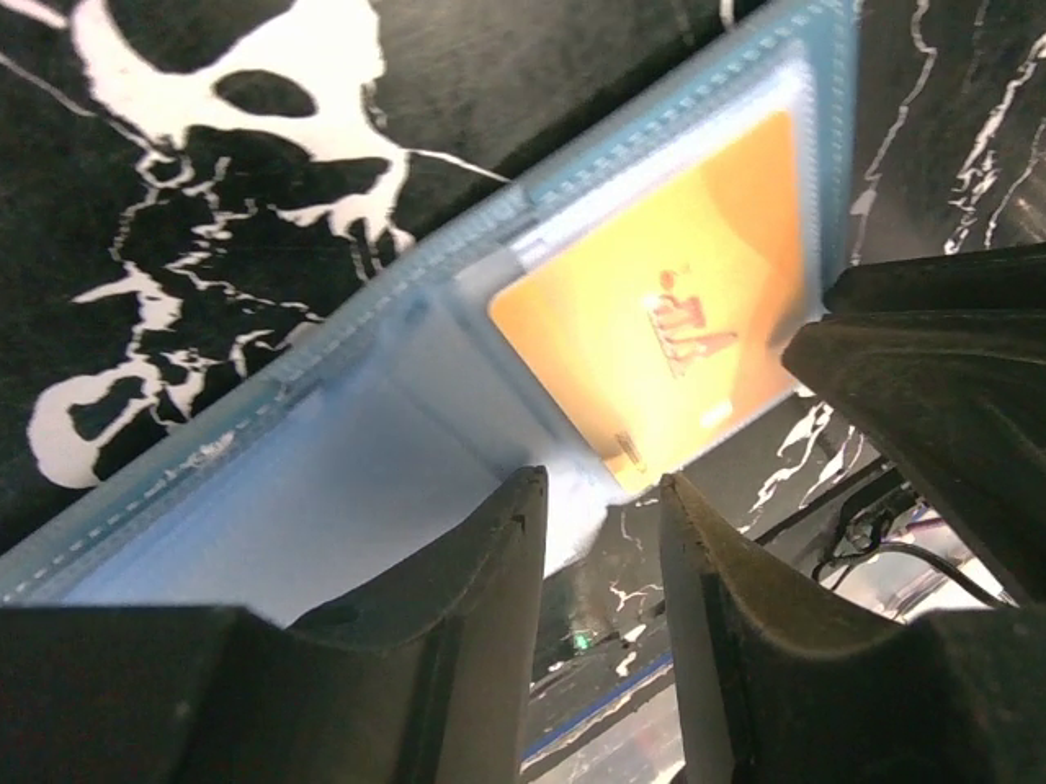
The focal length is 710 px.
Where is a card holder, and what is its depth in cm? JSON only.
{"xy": [579, 322], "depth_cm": 12.0}
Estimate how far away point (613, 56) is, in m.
0.095
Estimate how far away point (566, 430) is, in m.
0.143
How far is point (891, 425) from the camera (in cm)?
14.2
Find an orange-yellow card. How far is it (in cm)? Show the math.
Position in the image: (652, 319)
Opposite edges: (555, 403), (800, 236)
Span in the image = √((800 - 555)² + (403 - 236)²) = 297 px
Actual span ≈ 5.7 cm
Distance from the camera = focal length × actual span / span in the image = 710 × 5.7 / 297 = 13.6 cm
